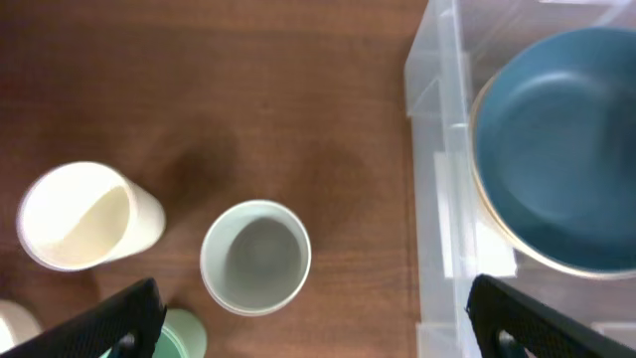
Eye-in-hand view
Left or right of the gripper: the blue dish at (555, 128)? Right
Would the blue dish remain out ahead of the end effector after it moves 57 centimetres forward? Nope
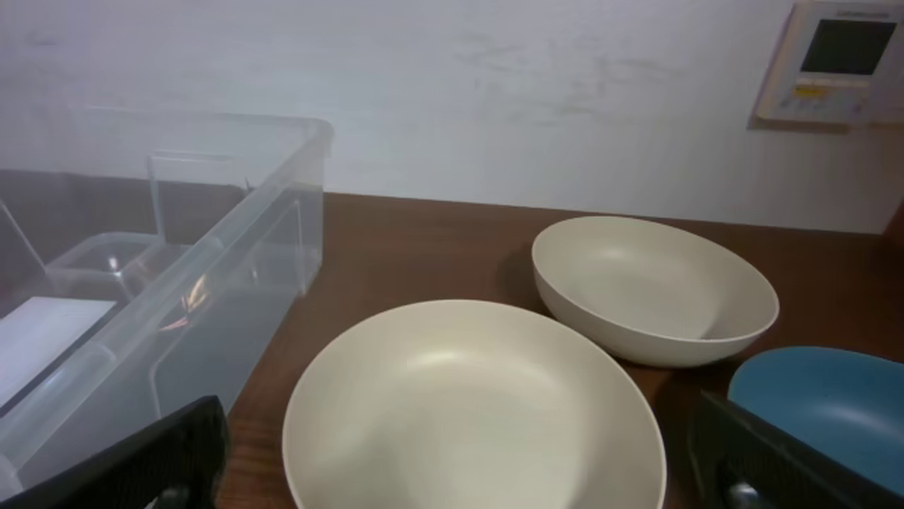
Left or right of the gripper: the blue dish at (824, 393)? Right
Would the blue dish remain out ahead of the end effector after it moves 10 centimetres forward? Yep
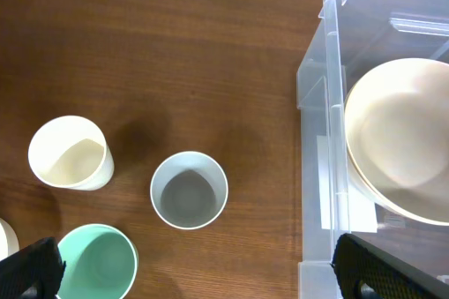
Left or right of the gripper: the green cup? Left
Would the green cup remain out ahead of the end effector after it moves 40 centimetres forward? Nope
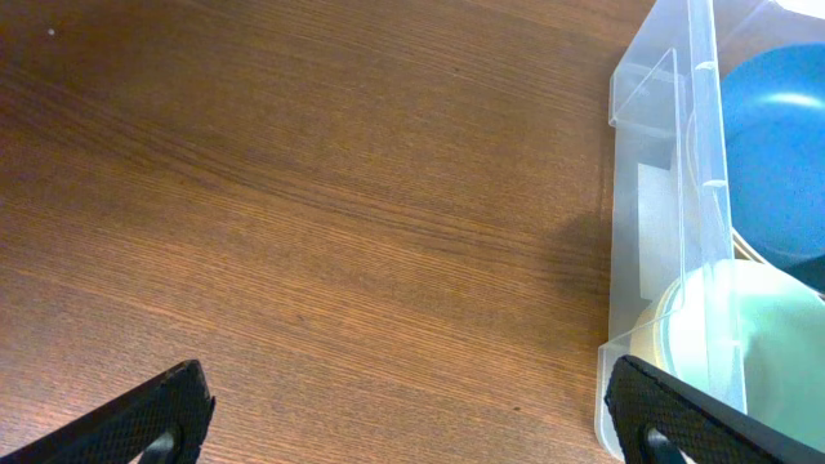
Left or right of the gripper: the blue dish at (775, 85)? Right
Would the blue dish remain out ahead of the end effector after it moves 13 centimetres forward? Yep
